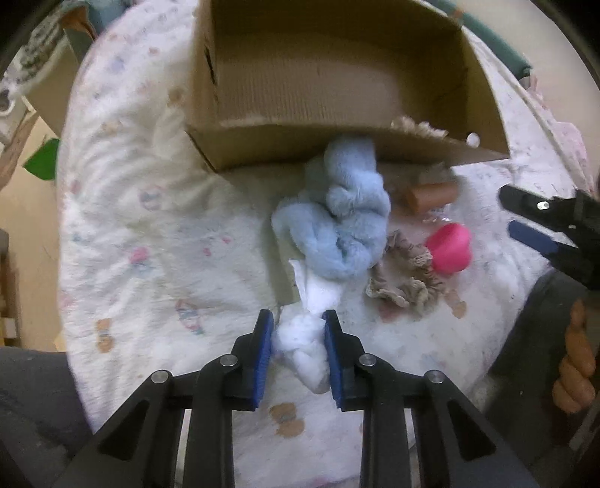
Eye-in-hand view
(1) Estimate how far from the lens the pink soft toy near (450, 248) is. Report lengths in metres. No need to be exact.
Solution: roughly 0.15 meters
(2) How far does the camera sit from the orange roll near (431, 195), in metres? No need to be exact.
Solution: roughly 0.17 meters
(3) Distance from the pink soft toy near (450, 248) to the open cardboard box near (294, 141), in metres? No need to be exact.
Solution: roughly 0.14 meters
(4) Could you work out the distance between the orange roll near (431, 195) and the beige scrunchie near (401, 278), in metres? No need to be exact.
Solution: roughly 0.08 meters
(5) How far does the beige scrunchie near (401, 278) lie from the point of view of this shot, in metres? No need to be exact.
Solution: roughly 0.17 meters
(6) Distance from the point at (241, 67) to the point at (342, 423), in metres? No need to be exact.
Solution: roughly 0.32 meters
